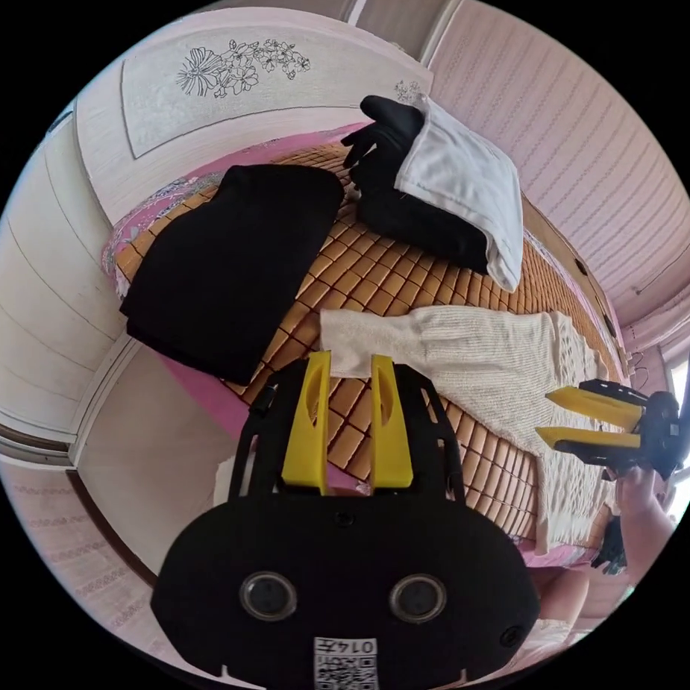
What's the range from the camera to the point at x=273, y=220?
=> 9.5 inches
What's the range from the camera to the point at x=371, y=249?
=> 10.9 inches
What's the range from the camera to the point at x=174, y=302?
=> 7.1 inches
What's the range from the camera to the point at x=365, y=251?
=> 10.8 inches
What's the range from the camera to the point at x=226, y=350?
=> 7.3 inches
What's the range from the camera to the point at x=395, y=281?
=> 10.3 inches
